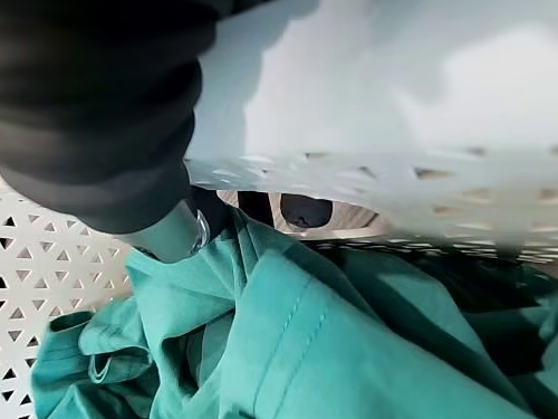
What depth does the camera see point (549, 200) at?
a: 14 mm
b: 30 mm
c: 138 mm
d: 64 mm
-> d
I'd like to know which is nearer the camera: point (159, 286) or point (256, 408).
a: point (256, 408)
b: point (159, 286)
-> a
What's the distance to point (198, 257) from the camera position?
a: 153 mm
b: 109 mm
c: 55 mm
d: 77 mm
-> b
How far into the scene is point (148, 192), counting from the camera?
a: 68 mm
b: 18 mm
c: 34 mm
-> a
Now find how far point (256, 408) is from point (319, 375). Use millimeters.
-> 17 mm
How far is point (319, 375) from where the picture was taken?
a: 712 mm
b: 74 mm
c: 335 mm
d: 158 mm
-> b
